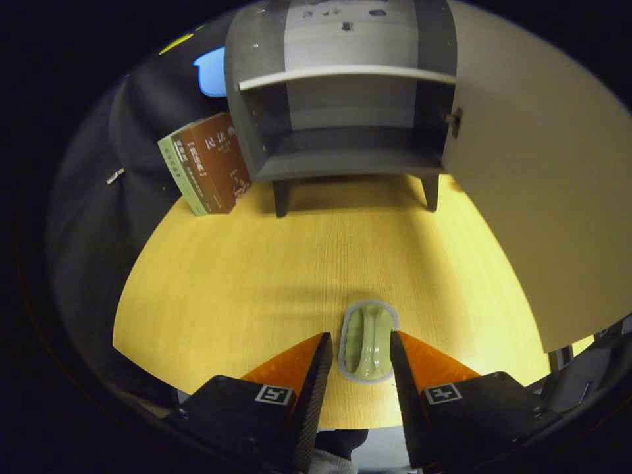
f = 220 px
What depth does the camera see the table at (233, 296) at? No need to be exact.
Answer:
0.33 m
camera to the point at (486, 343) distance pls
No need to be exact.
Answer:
0.20 m
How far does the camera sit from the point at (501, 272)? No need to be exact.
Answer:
0.27 m
